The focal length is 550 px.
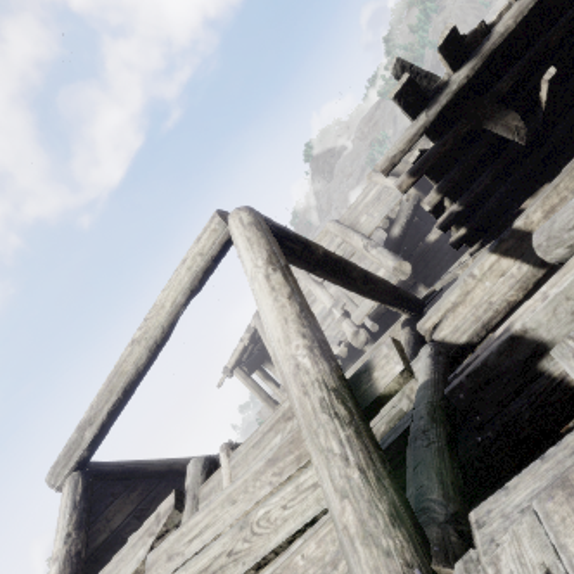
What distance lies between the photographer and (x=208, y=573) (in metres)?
4.29

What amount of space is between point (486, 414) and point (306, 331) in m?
1.76

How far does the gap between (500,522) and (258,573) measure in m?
2.00

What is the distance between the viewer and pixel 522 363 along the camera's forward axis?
483 cm

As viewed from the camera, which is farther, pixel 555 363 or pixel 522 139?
pixel 522 139

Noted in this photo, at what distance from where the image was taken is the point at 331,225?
2035cm

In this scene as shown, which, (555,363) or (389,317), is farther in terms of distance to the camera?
(389,317)

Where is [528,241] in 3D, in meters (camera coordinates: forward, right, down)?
(8.41, 3.68, -0.74)

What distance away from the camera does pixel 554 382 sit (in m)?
4.73

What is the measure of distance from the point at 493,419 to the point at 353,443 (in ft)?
6.34

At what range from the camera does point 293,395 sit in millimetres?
4227

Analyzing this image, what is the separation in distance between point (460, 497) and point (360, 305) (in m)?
12.5

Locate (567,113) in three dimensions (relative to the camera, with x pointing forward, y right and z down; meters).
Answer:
(9.23, 4.82, -3.02)

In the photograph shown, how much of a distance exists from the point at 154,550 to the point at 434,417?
8.92 feet

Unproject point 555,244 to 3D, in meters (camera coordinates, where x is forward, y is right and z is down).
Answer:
(5.13, 2.50, -0.42)

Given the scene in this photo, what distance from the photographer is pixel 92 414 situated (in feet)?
27.2

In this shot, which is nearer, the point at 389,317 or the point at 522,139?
the point at 522,139

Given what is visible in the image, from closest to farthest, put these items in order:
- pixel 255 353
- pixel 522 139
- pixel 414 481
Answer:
1. pixel 414 481
2. pixel 522 139
3. pixel 255 353

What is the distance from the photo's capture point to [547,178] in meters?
9.93

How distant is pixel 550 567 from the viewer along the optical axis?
7.64 ft

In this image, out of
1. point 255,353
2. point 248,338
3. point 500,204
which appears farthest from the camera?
point 255,353

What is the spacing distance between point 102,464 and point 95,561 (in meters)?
1.59

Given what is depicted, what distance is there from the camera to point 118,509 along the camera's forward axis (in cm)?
864
